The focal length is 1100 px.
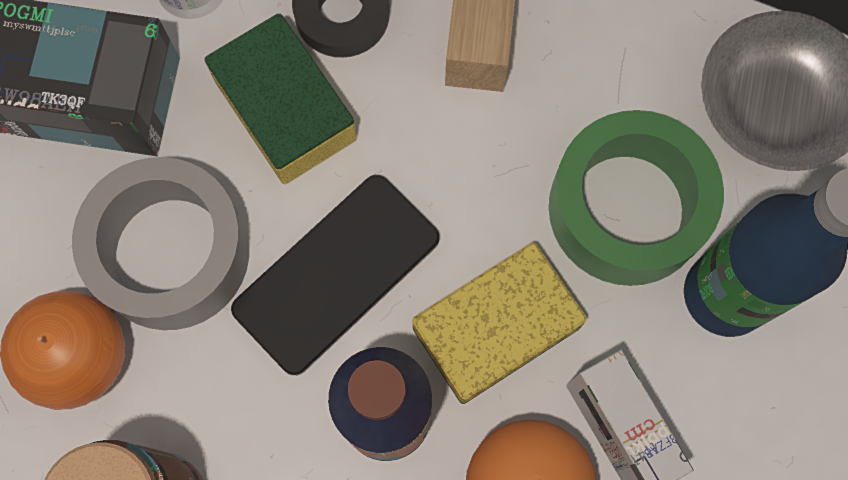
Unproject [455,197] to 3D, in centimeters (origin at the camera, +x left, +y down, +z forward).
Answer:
(-2.2, -3.0, 76.3)

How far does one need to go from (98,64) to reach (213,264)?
153 millimetres

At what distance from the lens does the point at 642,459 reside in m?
0.65

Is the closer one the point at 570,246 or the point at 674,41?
the point at 570,246

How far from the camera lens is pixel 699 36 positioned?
2.600 ft

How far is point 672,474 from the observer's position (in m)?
0.65

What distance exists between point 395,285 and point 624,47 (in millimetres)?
241

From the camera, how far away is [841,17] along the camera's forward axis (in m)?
1.20

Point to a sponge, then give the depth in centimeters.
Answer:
(498, 322), 70.8 centimeters

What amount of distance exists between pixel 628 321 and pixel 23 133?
439 millimetres

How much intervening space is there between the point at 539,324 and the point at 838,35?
0.974 ft

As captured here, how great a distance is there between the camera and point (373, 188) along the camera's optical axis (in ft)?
2.48

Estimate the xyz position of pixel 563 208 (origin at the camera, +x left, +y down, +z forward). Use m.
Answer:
(-0.091, -0.020, 0.711)

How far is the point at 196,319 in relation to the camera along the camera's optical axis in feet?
2.39

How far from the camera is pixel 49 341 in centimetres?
66.8

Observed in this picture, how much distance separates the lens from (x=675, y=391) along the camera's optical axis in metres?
0.73

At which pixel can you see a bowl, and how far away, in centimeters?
[780,90], 77.8 centimeters

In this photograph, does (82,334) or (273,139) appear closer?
(82,334)

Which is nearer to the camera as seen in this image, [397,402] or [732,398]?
[397,402]
